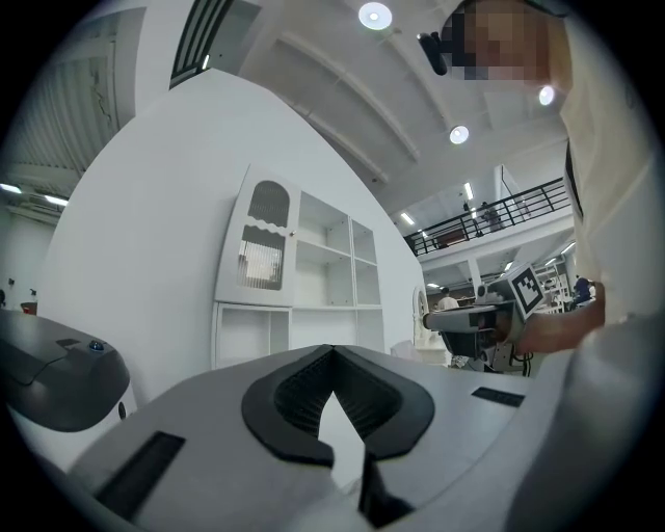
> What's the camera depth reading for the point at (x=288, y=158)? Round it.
1.19 meters
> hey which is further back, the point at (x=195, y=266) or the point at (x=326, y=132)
The point at (x=326, y=132)
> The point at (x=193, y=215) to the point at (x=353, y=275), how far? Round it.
0.98 meters
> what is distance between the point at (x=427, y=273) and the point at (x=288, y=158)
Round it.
5.46 meters
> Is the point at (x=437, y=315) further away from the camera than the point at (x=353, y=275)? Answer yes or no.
No
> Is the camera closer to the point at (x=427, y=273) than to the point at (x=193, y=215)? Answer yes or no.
No
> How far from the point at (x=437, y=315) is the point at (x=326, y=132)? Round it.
5.19 meters
